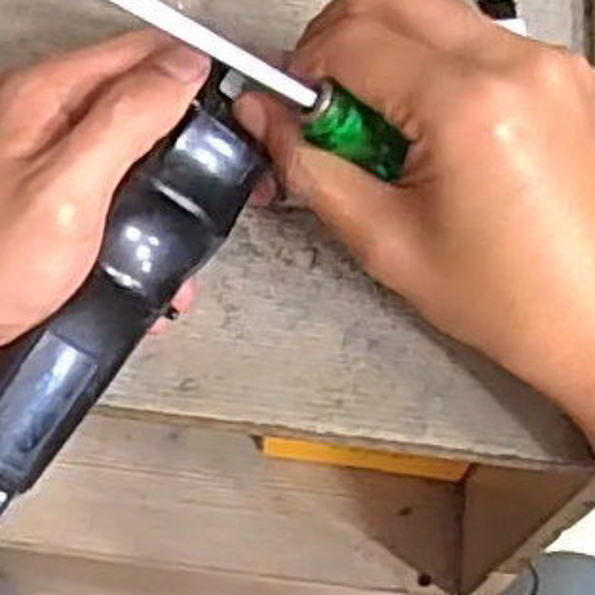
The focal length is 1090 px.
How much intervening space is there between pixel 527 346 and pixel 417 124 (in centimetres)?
7.1

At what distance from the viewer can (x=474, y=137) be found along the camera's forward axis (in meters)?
0.284

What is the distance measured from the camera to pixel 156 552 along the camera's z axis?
2.059ft

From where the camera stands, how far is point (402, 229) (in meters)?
0.314

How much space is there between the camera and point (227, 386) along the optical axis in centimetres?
37.6

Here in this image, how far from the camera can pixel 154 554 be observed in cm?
62.7

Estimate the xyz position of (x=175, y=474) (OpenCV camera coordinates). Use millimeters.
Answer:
(-70, 101, 648)

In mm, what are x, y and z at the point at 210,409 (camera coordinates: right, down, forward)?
(-29, 37, 372)

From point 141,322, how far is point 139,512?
0.312m

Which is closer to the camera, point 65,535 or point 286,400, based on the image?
point 286,400

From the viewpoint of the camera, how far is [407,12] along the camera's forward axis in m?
0.309

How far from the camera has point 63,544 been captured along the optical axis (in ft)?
2.051

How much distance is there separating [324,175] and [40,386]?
10.9cm

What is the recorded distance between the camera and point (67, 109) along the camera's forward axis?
33.2 centimetres

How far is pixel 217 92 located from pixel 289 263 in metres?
0.077

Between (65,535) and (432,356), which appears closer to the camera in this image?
(432,356)

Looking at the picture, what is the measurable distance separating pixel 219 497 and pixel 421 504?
0.114 metres

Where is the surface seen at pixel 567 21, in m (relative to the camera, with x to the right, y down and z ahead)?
(0.111, -0.114, 0.441)

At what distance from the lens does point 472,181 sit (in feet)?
0.948

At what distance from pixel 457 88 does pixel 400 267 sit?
5.8cm
